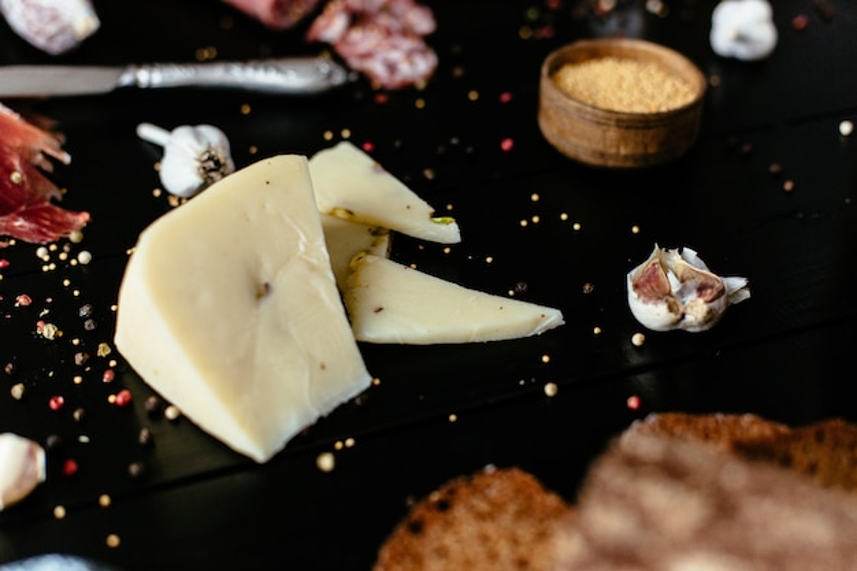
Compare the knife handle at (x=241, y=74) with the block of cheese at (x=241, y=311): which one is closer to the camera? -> When the knife handle at (x=241, y=74) and the block of cheese at (x=241, y=311) are compared by distance to the camera, the closer is the block of cheese.
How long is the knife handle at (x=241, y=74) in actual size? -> In the real world, the longest dimension of the knife handle at (x=241, y=74) is about 108 mm.
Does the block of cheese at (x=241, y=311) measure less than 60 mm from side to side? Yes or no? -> No.
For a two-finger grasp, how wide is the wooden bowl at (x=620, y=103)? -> The true width of the wooden bowl at (x=620, y=103) is 73 mm.
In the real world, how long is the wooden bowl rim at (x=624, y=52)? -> The longest measurement of the wooden bowl rim at (x=624, y=52) is around 75 mm.
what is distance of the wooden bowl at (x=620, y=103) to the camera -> The range from the camera to the wooden bowl at (x=620, y=103) is 641 mm.
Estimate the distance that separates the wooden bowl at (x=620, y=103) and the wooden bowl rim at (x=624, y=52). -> From the wooden bowl at (x=620, y=103) to the wooden bowl rim at (x=624, y=52) it is 43 mm.
